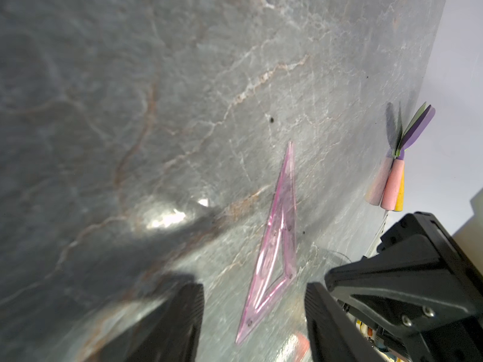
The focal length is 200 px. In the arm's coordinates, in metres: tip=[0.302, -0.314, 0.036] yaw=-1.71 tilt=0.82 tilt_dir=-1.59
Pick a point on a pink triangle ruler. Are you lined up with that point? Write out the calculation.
Pink triangle ruler: at (275, 251)
Where the gripper would land if lowered straight down: (222, 270)
Error right in the image: about 0.047 m
Error up in the image: about -0.017 m, ignoring height (the point only appears above the landing spot because of the viewpoint)
Image right, in the arm's axes = (cos(yaw), sin(yaw)) = (cos(-1.71), sin(-1.71)) = (-0.139, -0.990)
Image up, in the arm's axes = (-sin(yaw), cos(yaw)) = (0.990, -0.139)
Move = error right * image right + error up * image up = 0.047 * (-0.139, -0.990) + (-0.017) * (0.990, -0.139) = (-0.023, -0.044) m
New position = tip + move = (0.302, -0.314) + (-0.023, -0.044) = (0.279, -0.358) m
Distance to move = sqrt((-0.023)^2 + (-0.044)^2) = 0.050 m
Lined up (within 0.02 m)? 0.050 >= 0.02, so no
